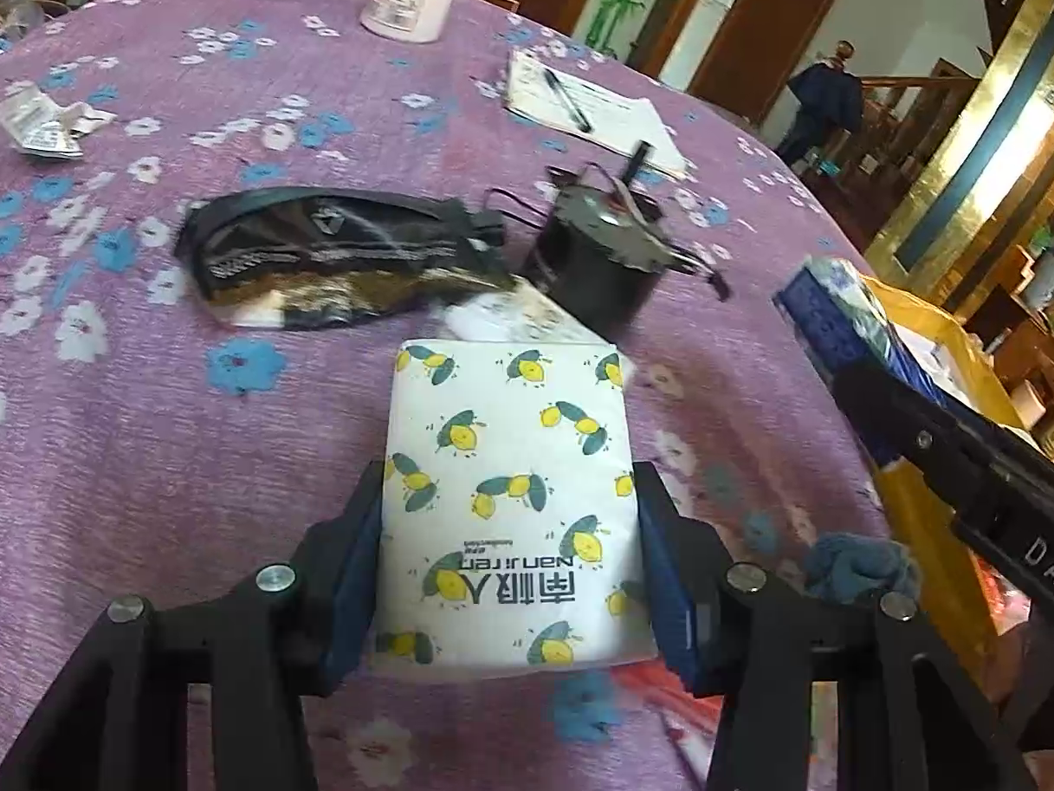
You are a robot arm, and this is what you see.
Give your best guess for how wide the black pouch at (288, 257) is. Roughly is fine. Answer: From the image, the width of the black pouch at (288, 257) is estimated at 0.05 m.
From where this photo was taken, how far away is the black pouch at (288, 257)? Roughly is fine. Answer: The depth of the black pouch at (288, 257) is 0.17 m.
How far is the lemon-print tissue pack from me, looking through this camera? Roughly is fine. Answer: The camera is separated from the lemon-print tissue pack by 0.09 m.
